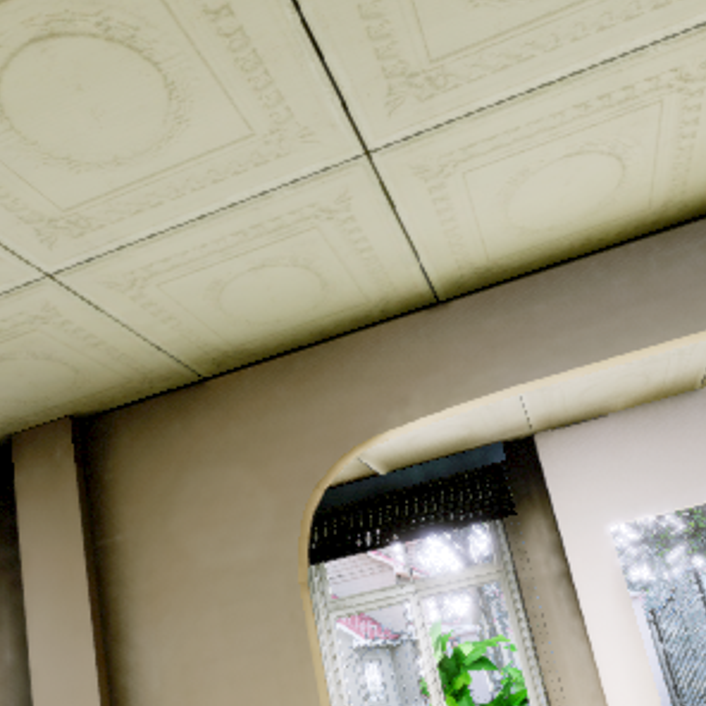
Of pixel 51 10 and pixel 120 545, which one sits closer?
pixel 51 10

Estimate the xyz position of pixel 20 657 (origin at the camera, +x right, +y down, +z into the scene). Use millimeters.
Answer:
(-1365, 1253, 2976)

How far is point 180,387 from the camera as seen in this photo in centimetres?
318

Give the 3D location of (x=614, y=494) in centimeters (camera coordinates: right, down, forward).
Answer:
(156, 87, 445)

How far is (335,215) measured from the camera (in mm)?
2342

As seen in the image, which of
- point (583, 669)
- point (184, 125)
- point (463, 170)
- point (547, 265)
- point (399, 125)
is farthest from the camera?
point (583, 669)

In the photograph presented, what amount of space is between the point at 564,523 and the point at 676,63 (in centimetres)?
303

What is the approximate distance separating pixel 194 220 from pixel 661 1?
1.27 meters

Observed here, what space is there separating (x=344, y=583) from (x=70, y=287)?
107 ft

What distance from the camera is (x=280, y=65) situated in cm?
181

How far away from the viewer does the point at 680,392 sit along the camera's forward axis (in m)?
4.53

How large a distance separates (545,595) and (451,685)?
141 cm

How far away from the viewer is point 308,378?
3.01m

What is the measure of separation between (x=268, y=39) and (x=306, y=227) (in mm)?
692

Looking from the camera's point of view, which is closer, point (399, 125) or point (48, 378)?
point (399, 125)

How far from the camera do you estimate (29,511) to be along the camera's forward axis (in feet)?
10.2

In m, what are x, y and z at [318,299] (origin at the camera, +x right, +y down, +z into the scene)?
(-0.12, -0.17, 2.76)

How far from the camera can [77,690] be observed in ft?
9.10

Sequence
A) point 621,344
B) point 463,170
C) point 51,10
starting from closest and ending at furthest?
point 51,10, point 463,170, point 621,344

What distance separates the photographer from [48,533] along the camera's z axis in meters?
3.06

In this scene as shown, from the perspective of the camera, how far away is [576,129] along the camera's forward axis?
221 cm

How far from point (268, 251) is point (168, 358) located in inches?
29.6

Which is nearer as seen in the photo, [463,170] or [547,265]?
[463,170]
